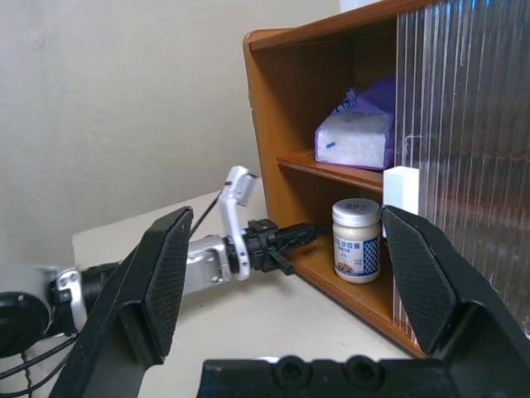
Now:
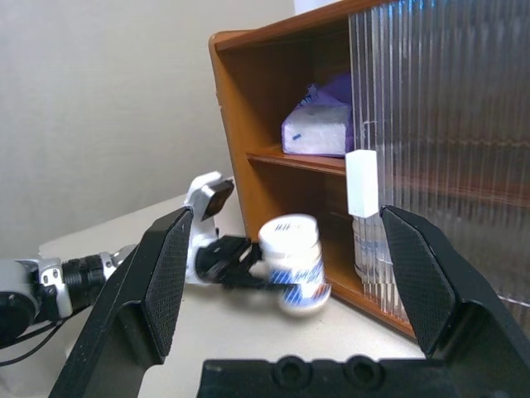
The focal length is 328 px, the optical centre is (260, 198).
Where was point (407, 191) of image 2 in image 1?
[453, 216]
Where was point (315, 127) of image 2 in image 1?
[352, 136]
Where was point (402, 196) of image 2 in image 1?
[446, 221]
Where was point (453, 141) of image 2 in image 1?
[515, 164]
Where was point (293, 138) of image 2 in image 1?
[327, 146]
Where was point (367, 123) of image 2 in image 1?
[410, 137]
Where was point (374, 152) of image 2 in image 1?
[417, 171]
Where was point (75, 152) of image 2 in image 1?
[113, 145]
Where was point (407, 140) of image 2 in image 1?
[456, 159]
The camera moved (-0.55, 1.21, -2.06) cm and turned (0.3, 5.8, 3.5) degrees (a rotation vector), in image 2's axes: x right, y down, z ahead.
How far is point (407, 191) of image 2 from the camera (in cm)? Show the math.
In image 1: (453, 216)
Lens distortion: small
Corrected for the turn = (453, 216) rotated by (-0.3, -5.8, -3.5) degrees = (411, 207)
Parallax in y = 207 - 191 = 16 px
Pixels from centre = 207 - 198 = 9 px
Depth = (focal length * move down - pixels from centre * move ahead) / parallax = (328 * 1.21 - 9 * (-2.06)) / 16 = (396.88 - (-18.54)) / 16 = 415.42 / 16 = 26.0 cm
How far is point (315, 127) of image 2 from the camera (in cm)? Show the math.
In image 1: (352, 136)
Lens distortion: small
Corrected for the turn = (352, 136) rotated by (-0.3, -5.8, -3.5) degrees = (313, 135)
Parallax in y = 135 - 127 = 8 px, too small to triangulate
Depth ≈ 34.5 cm
